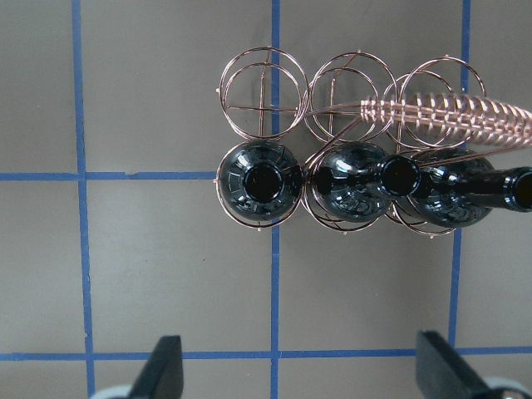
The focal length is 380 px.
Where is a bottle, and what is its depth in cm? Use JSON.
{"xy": [259, 174], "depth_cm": 23.5}
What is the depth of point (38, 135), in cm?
47.6
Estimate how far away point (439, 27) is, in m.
0.47
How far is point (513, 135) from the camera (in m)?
0.17
